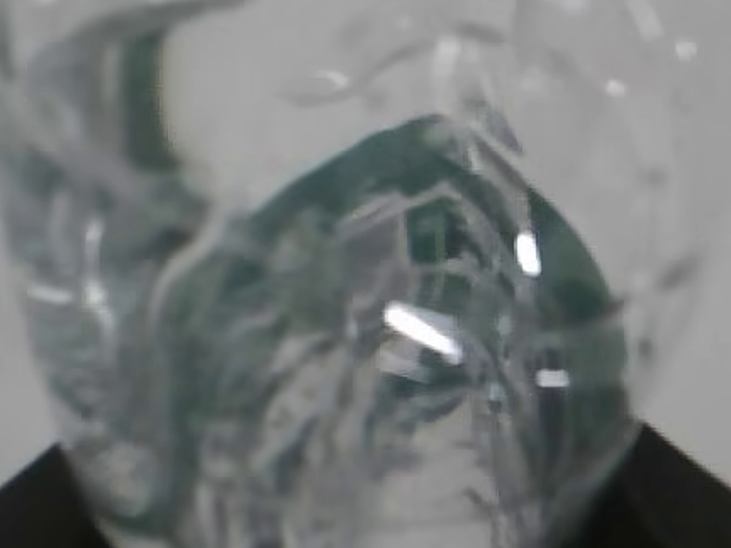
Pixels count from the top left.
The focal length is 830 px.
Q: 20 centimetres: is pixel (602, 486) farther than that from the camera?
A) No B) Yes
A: A
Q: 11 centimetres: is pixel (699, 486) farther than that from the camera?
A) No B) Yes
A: A
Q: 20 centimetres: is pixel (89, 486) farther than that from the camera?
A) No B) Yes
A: A
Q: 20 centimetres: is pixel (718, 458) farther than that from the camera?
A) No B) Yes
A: B
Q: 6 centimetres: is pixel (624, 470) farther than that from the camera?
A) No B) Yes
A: B
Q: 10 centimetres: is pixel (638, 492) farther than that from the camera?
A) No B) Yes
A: A
